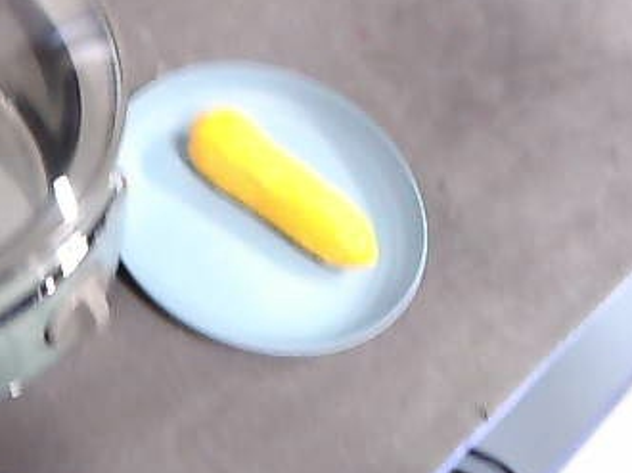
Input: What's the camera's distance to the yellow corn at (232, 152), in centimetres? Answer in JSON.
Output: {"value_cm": 49.9}
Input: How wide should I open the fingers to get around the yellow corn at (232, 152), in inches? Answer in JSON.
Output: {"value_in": 1.6}
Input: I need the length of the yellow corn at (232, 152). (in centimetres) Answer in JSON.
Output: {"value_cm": 13.1}
